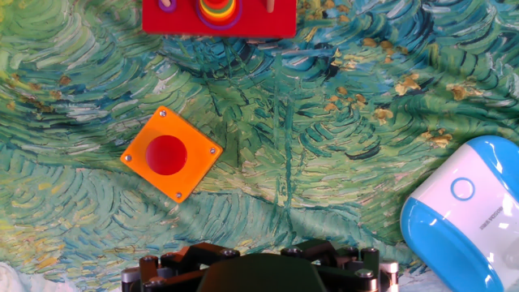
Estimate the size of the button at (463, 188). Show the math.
Actual size ≈ 2.6 cm
Opposite edges: (451, 188), (474, 188)
Size in the image = 474 − 451 = 23 px
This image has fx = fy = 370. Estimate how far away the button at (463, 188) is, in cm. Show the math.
Distance = focal length × actual size / size in the image = 370 × 2.6 / 23 = 41.8 cm
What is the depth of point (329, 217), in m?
0.443
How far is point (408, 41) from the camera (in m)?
0.440
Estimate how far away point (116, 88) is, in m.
0.437
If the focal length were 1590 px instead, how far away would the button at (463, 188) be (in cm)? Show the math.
Distance = focal length × actual size / size in the image = 1590 × 2.6 / 23 = 179.7 cm
